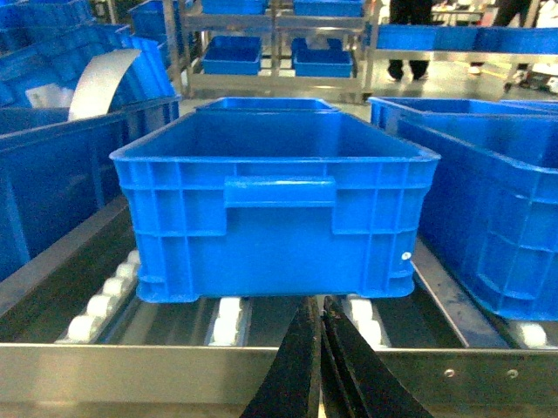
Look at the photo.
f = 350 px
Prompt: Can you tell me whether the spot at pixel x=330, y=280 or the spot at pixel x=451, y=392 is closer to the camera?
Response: The spot at pixel x=451, y=392, it seems.

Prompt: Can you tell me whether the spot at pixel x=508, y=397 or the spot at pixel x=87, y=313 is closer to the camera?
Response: The spot at pixel x=508, y=397, it seems.

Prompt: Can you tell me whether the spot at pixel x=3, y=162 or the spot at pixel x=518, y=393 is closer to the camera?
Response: The spot at pixel x=518, y=393, it seems.

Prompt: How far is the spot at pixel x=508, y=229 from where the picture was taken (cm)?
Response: Roughly 34.8cm from the viewpoint.

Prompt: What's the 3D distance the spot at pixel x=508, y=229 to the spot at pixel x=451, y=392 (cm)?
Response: Around 16.7cm.

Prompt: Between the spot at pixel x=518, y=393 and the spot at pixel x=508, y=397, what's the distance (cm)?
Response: About 0.9cm apart.

